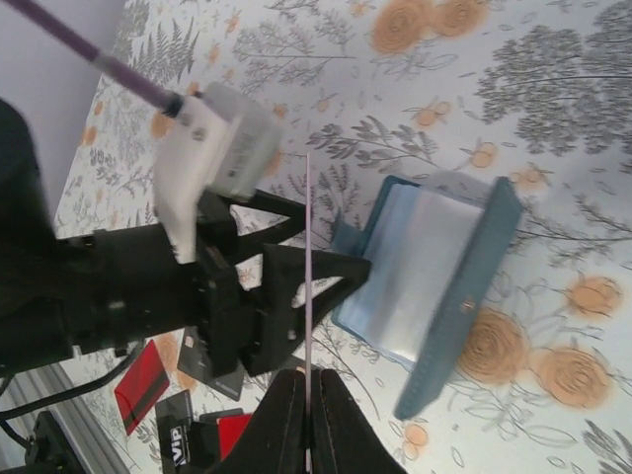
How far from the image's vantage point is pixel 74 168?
1.953 feet

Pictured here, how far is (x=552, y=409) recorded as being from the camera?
20.4 centimetres

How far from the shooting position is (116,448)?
41.5 centimetres

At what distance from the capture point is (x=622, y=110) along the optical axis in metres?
0.21

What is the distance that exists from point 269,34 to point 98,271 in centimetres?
28.5

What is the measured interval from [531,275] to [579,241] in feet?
0.09

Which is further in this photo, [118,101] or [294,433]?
[118,101]

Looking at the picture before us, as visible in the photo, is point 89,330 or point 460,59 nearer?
point 89,330

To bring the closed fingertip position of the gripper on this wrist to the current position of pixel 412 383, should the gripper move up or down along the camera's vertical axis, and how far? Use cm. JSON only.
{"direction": "down", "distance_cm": 2.5}

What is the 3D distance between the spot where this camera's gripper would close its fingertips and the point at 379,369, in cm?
17.7

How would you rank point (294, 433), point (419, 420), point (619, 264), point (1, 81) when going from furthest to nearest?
point (1, 81)
point (419, 420)
point (619, 264)
point (294, 433)

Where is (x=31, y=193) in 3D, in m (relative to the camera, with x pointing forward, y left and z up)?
(0.131, 0.090, 0.014)

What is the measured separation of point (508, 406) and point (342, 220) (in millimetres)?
150

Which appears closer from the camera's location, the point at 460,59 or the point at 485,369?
the point at 485,369

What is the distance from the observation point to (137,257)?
193 mm

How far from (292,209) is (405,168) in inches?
3.05

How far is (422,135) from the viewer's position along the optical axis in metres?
0.27

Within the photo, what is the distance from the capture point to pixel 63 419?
1.582 feet

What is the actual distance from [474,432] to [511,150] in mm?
153

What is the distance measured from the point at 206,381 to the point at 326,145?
21.7 cm

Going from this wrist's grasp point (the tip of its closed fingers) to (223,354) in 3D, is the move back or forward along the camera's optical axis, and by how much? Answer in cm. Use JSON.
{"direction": "forward", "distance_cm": 10.5}

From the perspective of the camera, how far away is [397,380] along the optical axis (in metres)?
0.25

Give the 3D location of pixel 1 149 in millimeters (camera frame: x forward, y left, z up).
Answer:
(123, 94, 26)

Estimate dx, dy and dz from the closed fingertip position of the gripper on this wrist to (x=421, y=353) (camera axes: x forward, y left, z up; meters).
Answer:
(0.079, -0.043, -0.013)

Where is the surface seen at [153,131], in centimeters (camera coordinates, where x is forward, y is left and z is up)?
(47.6, 18.5, 11.9)

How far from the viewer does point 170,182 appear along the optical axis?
0.607 ft

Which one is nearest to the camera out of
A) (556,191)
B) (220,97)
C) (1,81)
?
(220,97)
